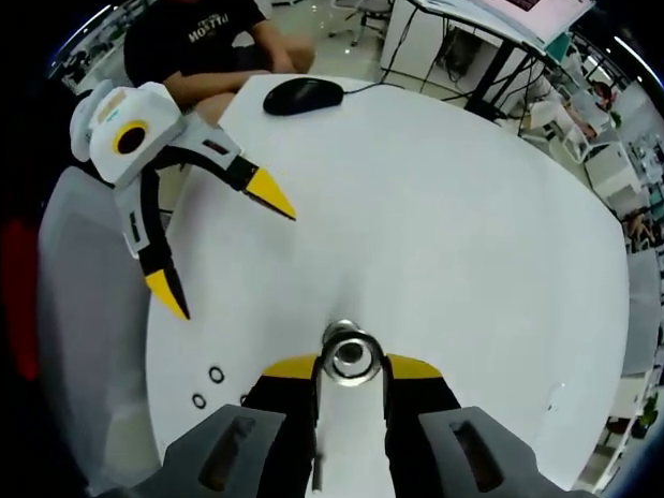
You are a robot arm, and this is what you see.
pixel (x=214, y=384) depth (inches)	7.2
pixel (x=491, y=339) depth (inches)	7.8
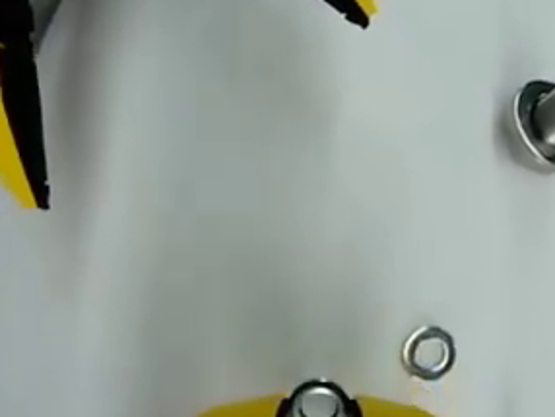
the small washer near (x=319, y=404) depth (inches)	4.8
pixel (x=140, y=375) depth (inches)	5.1
